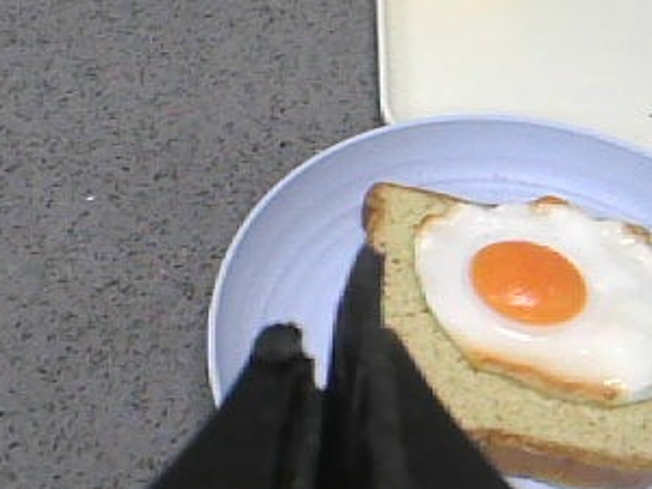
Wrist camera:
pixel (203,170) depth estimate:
445 millimeters
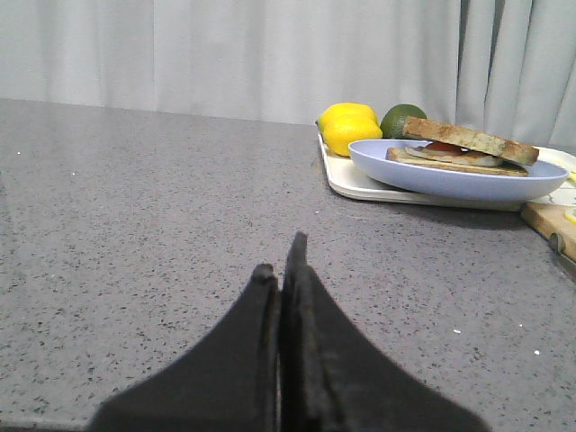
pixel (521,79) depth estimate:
767 millimeters
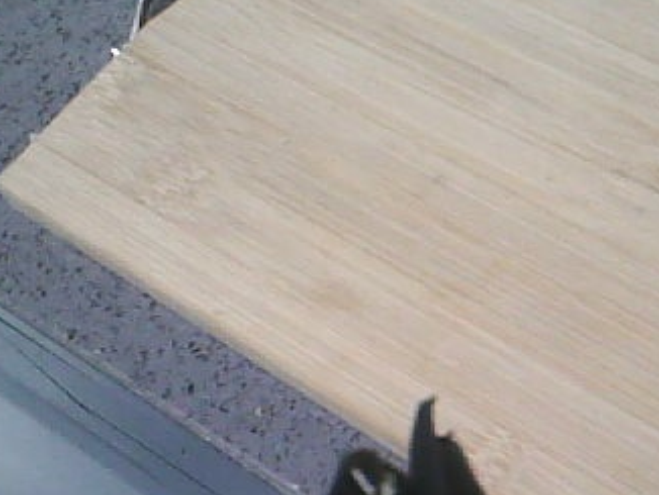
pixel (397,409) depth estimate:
282 millimeters
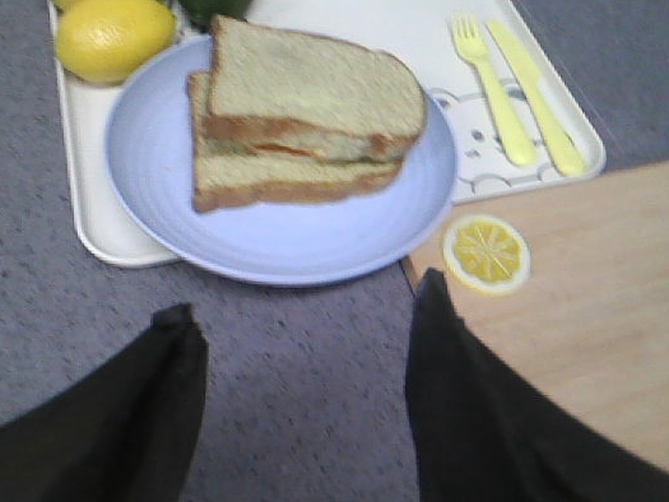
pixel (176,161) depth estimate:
405 millimeters
